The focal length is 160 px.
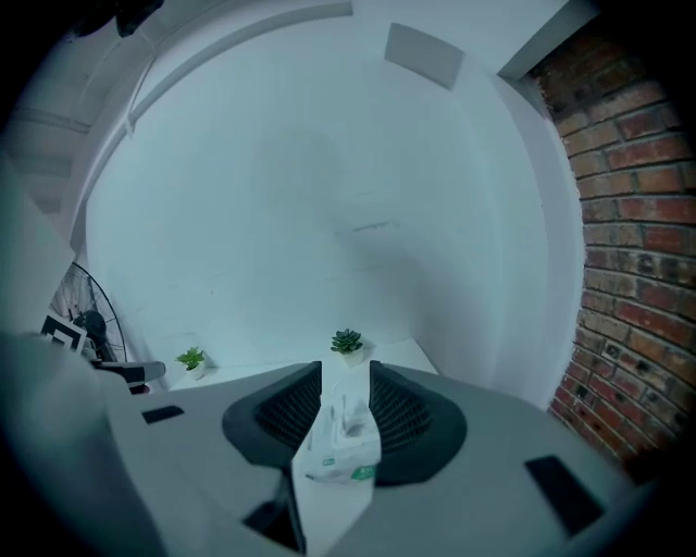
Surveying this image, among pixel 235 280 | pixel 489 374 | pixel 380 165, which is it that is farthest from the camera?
pixel 489 374

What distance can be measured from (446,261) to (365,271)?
205 mm

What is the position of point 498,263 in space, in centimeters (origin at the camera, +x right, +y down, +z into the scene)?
(42.2, -5.2, 36.8)

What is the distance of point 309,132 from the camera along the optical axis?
0.316m

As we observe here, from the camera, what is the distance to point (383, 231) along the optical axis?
36.1 centimetres

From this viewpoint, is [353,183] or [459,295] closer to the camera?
[353,183]

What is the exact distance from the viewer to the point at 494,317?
0.398 meters

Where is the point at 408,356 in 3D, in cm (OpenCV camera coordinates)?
(13.5, 17.0, 34.5)

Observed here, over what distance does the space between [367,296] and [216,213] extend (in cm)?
45.1

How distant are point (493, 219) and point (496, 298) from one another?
0.748 ft

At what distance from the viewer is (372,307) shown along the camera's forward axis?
392mm

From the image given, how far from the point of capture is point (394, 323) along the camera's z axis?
399mm

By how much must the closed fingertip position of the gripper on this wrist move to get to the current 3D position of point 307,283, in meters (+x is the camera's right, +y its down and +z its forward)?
(-0.092, -0.050, 0.276)

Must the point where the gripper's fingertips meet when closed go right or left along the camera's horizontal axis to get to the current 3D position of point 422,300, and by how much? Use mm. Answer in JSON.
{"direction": "right", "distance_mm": 190}

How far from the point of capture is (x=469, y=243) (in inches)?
14.30

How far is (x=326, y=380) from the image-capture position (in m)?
0.330

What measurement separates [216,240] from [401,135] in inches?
21.56

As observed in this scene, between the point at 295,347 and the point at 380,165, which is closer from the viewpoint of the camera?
the point at 380,165

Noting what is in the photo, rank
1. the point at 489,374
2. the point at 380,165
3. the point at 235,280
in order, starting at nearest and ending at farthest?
1. the point at 380,165
2. the point at 235,280
3. the point at 489,374

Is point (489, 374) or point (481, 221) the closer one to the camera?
point (481, 221)

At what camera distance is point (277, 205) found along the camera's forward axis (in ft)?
1.148

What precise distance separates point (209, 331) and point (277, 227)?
1.282 ft

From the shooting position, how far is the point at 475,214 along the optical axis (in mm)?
350

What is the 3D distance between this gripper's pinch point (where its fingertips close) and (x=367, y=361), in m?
0.293

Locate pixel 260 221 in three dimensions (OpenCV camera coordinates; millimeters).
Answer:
(-214, -147, 356)

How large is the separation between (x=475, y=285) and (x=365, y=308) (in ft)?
1.013

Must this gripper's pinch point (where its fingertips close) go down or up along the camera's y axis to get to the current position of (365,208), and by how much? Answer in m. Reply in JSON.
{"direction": "up", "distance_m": 0.220}
